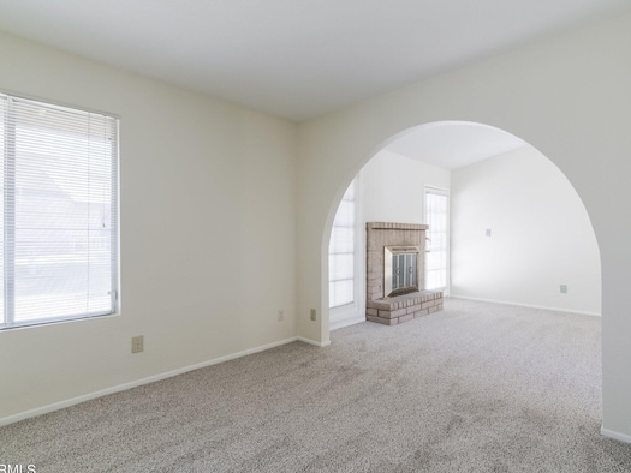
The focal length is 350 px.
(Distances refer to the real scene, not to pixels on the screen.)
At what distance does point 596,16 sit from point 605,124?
24.2 inches

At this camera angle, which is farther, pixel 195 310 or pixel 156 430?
pixel 195 310

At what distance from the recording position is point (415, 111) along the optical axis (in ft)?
9.53

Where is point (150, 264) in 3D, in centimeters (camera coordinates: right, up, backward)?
(-130, -22, -288)

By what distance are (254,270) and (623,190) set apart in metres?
2.95

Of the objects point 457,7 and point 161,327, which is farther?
point 161,327

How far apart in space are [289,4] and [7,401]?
9.56ft

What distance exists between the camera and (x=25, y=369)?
2.35m

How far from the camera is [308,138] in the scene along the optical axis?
12.6 feet

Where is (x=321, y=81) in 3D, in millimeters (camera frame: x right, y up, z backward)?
(56, 1271, -2890)

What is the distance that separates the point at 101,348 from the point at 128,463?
3.46 feet

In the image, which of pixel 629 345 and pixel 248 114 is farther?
pixel 248 114

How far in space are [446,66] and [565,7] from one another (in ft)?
2.66

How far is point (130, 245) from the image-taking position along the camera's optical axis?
278 centimetres

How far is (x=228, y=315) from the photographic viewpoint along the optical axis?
11.1ft

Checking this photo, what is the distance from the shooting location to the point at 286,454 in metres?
1.87

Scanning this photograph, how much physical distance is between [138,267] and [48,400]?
3.31 feet

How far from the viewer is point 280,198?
3.83 metres

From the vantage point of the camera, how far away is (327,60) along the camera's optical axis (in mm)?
2560

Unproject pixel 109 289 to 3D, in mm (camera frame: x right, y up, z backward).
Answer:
(-1525, -399, -2721)

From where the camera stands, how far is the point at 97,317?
2637mm

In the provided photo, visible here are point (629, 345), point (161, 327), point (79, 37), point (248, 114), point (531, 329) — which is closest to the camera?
point (629, 345)

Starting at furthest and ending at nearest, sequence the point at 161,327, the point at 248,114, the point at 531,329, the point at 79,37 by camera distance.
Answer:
the point at 531,329
the point at 248,114
the point at 161,327
the point at 79,37
